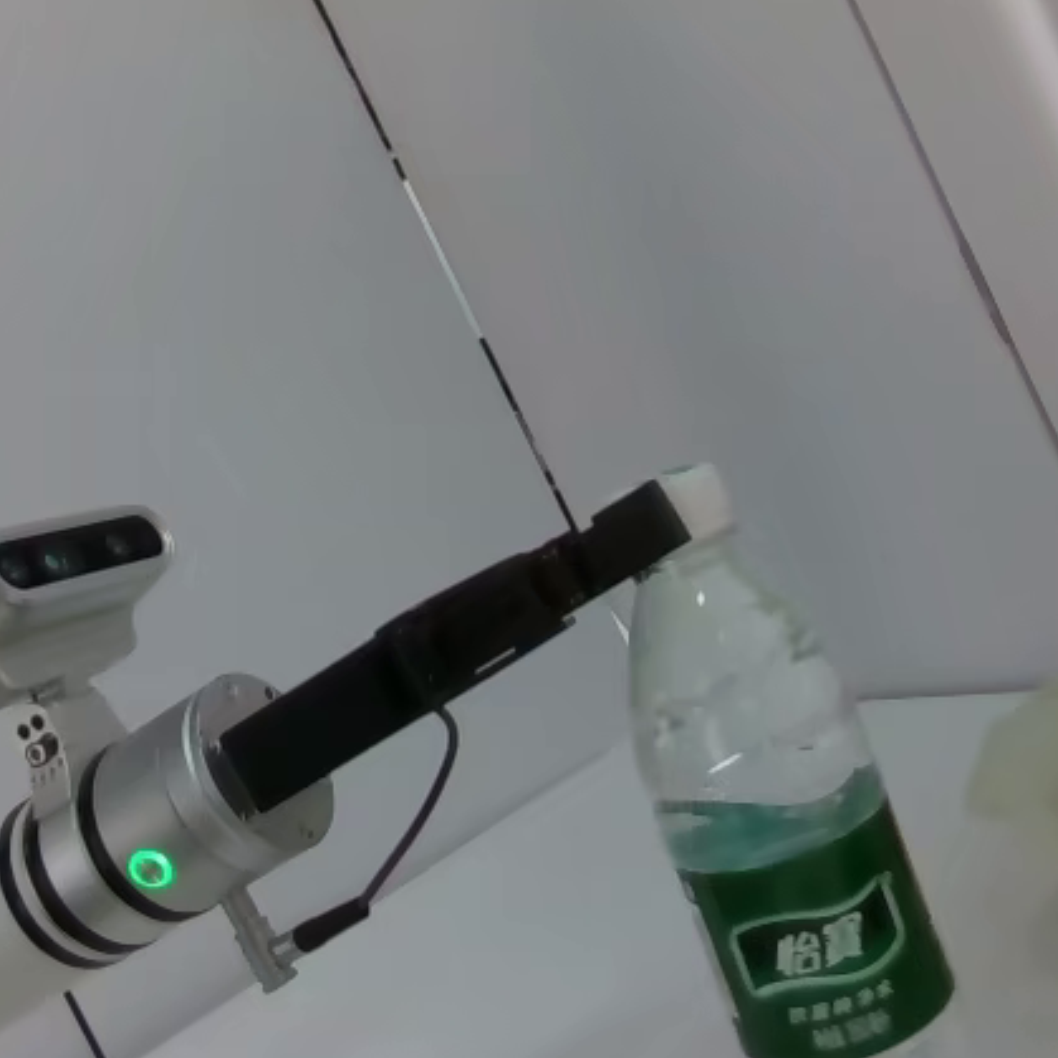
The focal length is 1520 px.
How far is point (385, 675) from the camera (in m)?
0.399
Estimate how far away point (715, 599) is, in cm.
38.2
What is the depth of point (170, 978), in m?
0.902
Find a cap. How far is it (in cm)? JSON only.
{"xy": [695, 488], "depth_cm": 38.6}
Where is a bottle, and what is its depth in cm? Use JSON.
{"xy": [758, 766], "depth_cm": 37.2}
